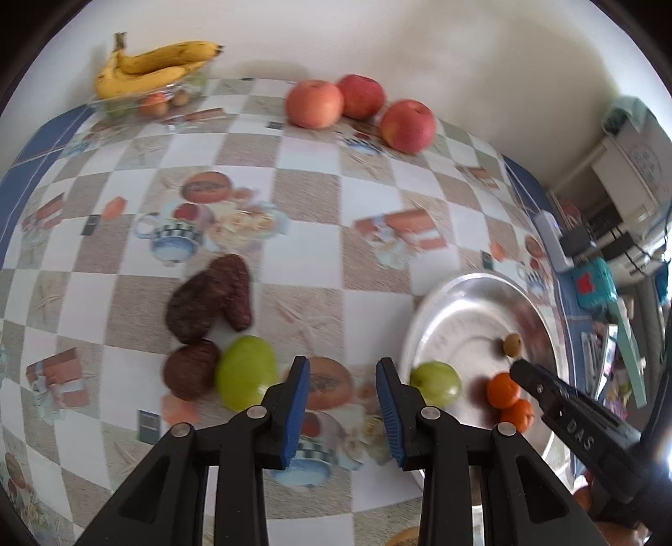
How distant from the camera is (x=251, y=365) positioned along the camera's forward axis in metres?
0.137

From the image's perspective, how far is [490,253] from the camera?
10.69 inches

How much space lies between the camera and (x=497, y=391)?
0.188 metres

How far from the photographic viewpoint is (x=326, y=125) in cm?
26.2

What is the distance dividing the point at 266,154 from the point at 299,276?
140 millimetres

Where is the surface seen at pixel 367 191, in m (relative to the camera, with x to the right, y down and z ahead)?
(0.028, -0.104, 0.243)

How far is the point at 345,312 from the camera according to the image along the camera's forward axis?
0.199 m

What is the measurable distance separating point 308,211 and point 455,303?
0.158 m

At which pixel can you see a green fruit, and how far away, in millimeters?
(246, 372), 134 millimeters

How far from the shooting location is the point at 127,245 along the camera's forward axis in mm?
163

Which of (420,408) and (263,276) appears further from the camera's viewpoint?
(263,276)

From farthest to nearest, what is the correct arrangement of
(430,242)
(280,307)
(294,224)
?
1. (430,242)
2. (294,224)
3. (280,307)

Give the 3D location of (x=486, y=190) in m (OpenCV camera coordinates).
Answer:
(0.227, -0.163, 0.329)

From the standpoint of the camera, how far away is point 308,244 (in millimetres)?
209

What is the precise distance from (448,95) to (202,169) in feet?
1.396

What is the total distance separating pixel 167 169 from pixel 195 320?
0.178 m

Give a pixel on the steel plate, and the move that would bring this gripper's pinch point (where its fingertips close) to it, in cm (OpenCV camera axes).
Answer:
(462, 303), offset (11.6, -2.7, 9.5)

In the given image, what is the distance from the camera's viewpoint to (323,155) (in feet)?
0.811

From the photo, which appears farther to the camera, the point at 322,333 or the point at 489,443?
the point at 322,333

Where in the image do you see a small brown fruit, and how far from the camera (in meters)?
(513, 345), 0.217 meters
